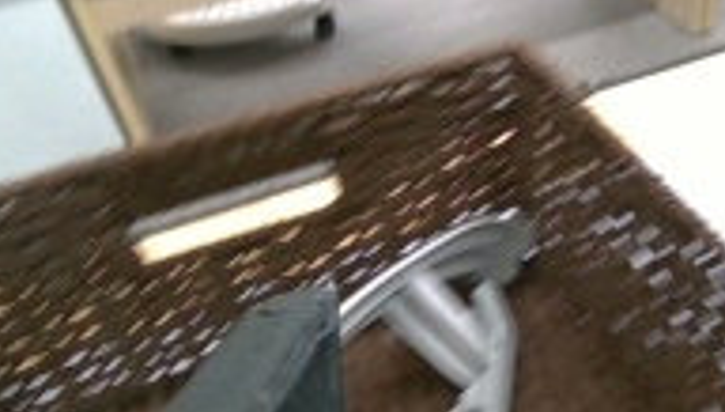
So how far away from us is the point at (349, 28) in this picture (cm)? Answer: approximately 197.4 cm
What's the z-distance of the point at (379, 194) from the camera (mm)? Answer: approximately 345 mm
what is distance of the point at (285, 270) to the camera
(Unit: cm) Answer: approximately 35.4 cm
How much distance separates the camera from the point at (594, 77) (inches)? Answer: approximately 64.8 in
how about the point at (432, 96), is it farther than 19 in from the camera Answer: no
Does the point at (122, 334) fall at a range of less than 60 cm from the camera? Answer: yes
